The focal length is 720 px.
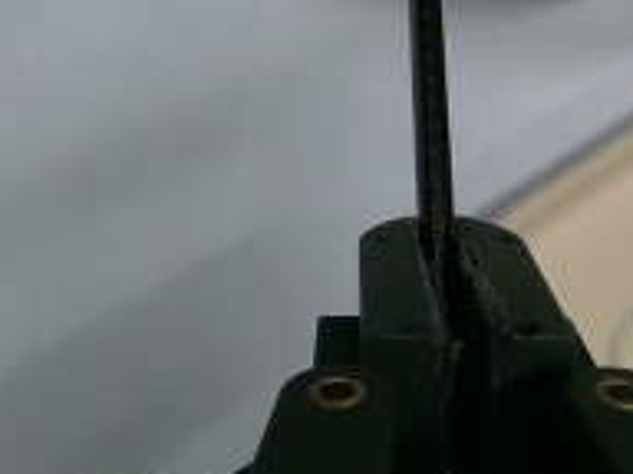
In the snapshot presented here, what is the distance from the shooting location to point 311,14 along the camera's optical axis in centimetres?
20.5

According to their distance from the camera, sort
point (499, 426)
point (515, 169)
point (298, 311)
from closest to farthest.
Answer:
point (499, 426) < point (298, 311) < point (515, 169)

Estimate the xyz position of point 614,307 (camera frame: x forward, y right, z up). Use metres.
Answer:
(0.179, 0.077, -0.018)

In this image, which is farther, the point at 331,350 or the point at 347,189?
the point at 347,189

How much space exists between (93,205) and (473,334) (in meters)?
0.119

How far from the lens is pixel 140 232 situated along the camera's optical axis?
17.5 cm

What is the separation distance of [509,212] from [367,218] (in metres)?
0.037

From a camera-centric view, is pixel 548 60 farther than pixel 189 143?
Yes

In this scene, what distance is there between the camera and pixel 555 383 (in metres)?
0.074

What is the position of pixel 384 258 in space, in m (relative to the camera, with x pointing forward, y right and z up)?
(0.093, 0.009, -0.003)

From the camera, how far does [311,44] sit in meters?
0.202

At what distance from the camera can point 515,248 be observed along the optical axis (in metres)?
0.093

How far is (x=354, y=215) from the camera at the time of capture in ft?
0.602

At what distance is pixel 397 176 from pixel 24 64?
0.100 meters

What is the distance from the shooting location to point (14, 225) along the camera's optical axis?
0.566 ft

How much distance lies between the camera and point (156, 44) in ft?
0.642

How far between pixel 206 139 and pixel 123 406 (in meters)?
0.069

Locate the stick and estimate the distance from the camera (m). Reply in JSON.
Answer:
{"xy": [426, 87], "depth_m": 0.105}
